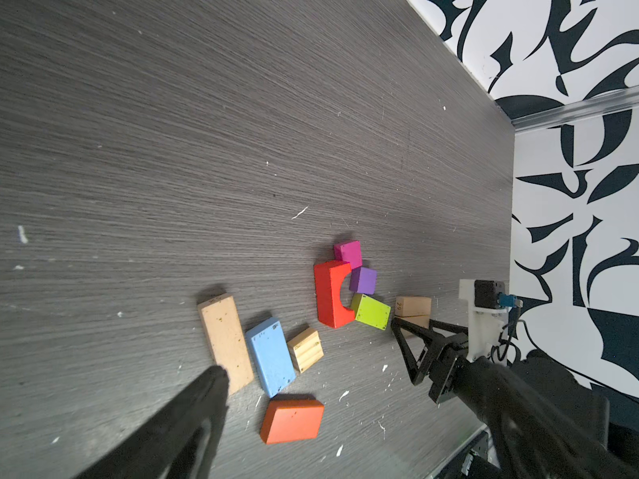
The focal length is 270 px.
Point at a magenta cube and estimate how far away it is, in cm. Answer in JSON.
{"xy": [347, 252], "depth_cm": 31.0}
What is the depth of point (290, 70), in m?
0.276
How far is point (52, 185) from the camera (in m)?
0.164
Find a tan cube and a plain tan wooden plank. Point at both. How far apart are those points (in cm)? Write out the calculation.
Tan cube: at (304, 346), depth: about 27.2 cm
Plain tan wooden plank: at (219, 315), depth: about 21.8 cm
Offset across the image: about 7.5 cm
Depth offset = 27.2 - 21.8 = 5.4 cm
Distance = sqrt(offset across the image^2 + depth offset^2) = sqrt(7.5^2 + 5.4^2) = 9.2 cm
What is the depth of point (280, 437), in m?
0.253
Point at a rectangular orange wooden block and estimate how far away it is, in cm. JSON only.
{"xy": [294, 416], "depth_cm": 26.2}
